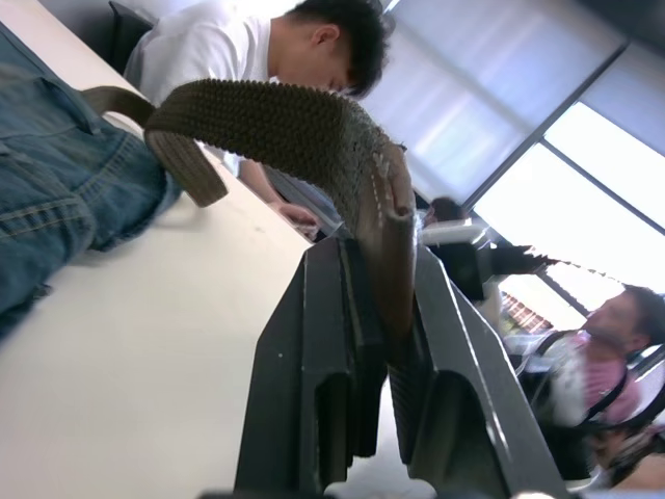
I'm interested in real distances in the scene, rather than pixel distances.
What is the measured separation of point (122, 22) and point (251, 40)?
9.77 inches

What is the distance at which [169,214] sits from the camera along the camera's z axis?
0.344 meters

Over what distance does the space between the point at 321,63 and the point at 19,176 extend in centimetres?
80.8

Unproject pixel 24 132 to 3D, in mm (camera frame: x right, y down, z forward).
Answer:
(-204, -78, 267)

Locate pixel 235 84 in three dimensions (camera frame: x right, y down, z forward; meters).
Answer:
(-0.023, -0.040, 0.098)

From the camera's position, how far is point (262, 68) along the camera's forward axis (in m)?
0.901

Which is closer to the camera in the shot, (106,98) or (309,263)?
(309,263)

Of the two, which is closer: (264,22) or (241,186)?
(241,186)

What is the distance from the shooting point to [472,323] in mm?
65

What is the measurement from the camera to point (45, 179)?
0.749 feet

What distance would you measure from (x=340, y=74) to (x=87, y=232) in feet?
2.713

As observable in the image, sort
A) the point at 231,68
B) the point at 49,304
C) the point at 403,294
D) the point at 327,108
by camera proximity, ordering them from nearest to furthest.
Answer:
the point at 403,294 → the point at 327,108 → the point at 49,304 → the point at 231,68

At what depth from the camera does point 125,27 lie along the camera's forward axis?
77.6 centimetres

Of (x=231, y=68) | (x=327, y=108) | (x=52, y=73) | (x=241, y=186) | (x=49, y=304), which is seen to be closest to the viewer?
(x=327, y=108)

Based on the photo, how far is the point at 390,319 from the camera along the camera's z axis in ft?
0.213

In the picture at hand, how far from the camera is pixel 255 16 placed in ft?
2.815

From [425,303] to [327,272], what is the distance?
0.018 m

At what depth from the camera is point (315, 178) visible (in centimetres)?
9.2

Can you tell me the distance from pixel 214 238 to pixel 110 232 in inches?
4.83

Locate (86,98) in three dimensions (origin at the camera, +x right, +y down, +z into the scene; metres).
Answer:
(-0.231, -0.143, 0.380)

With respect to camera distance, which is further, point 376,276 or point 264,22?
point 264,22

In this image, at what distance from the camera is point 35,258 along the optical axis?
0.190 meters

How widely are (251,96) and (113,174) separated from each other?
10.52 inches
